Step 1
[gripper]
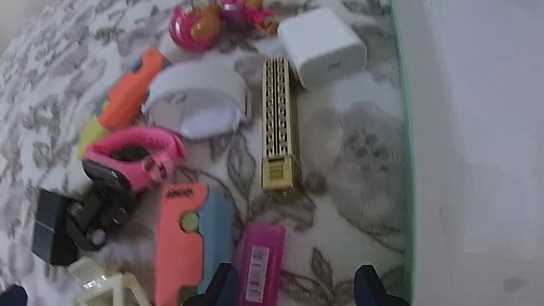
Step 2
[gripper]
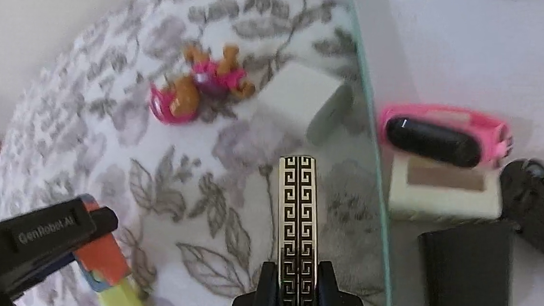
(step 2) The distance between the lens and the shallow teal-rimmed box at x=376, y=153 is 0.133 m.
